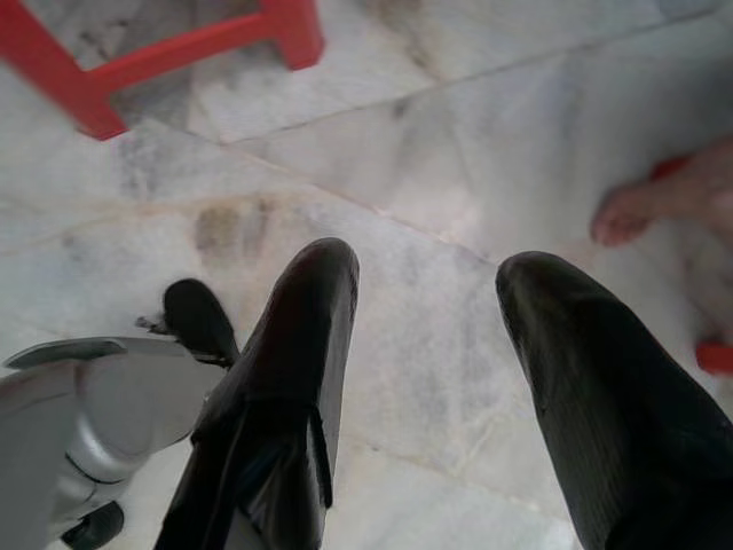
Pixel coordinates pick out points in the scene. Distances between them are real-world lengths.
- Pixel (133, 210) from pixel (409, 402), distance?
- 0.470 meters
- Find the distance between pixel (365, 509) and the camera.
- 0.684 meters
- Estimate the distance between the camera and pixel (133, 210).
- 0.630 meters
